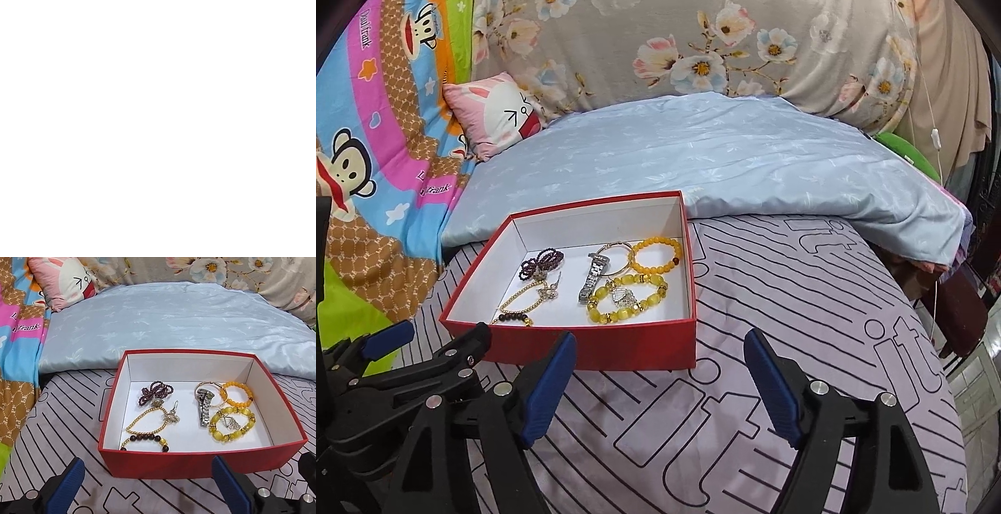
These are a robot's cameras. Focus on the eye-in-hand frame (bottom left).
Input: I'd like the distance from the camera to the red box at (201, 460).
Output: The camera is 143 millimeters from the red box at (201, 460).
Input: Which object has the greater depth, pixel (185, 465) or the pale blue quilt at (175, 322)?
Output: The pale blue quilt at (175, 322) is more distant.
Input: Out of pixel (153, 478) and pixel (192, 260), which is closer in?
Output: That would be pixel (153, 478).
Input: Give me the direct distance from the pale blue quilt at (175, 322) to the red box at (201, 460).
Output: Approximately 388 millimeters.
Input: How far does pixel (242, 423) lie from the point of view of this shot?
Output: 238 millimeters.
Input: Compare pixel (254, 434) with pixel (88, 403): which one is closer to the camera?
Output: Pixel (254, 434).
